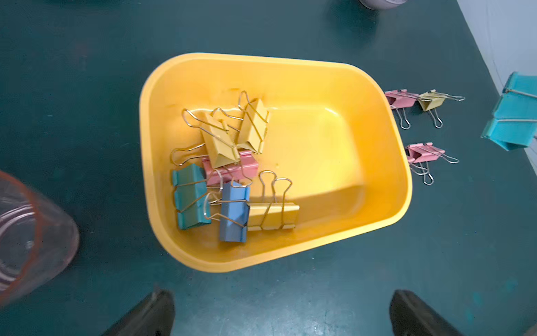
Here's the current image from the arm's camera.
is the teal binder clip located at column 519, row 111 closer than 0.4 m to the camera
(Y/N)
Y
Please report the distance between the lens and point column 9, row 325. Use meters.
In this image, the depth of point column 9, row 325 is roughly 0.170 m.
